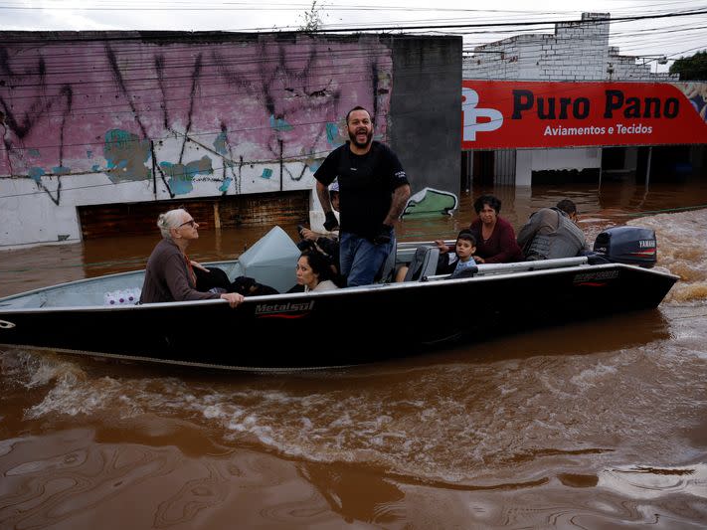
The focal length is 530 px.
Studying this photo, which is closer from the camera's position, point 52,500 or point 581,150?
point 52,500

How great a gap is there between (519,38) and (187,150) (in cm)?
1406

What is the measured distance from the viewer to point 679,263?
810cm

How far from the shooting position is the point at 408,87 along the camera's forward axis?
13.0 m

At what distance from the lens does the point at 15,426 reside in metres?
3.72

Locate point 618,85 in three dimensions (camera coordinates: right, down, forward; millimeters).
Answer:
(8395, -5697, 17092)

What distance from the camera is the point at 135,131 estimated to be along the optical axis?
1136cm

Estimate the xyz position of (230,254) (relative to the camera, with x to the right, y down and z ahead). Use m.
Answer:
(-2.26, -0.20, 9.73)

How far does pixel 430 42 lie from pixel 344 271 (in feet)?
32.3

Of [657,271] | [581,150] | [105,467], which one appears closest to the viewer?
[105,467]

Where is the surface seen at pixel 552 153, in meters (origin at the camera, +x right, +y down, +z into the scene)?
(7.12, -3.99, 19.30)

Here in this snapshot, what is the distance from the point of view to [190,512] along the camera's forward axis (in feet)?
9.24

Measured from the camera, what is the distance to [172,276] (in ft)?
13.3

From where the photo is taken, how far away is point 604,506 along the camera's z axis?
2832mm

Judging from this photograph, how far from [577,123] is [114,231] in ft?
45.1

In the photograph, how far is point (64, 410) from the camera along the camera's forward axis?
12.8 ft

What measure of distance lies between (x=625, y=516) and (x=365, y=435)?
1568 mm

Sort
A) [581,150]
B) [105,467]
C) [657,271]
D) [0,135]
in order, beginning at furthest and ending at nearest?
1. [581,150]
2. [0,135]
3. [657,271]
4. [105,467]

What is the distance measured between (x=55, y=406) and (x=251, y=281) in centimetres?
179

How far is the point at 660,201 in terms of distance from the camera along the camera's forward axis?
50.0 feet

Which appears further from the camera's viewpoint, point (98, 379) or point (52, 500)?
point (98, 379)

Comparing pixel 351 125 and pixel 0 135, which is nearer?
pixel 351 125

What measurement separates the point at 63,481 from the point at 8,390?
161cm
